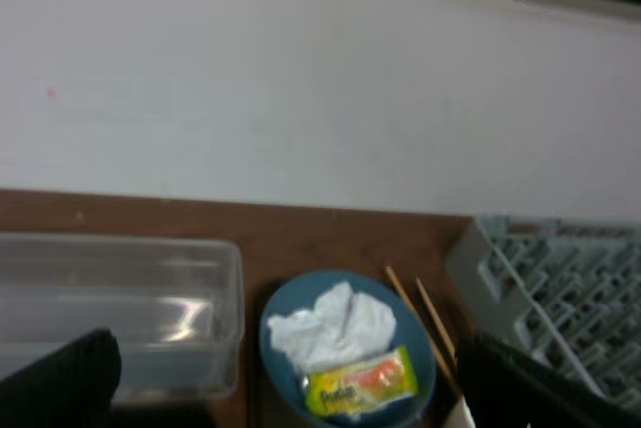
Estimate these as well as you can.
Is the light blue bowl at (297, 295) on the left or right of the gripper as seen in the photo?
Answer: Going by the photo, right.
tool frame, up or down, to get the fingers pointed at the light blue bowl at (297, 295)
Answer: The gripper should go down.
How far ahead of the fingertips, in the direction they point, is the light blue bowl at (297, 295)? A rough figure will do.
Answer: Estimated 0.33 m.
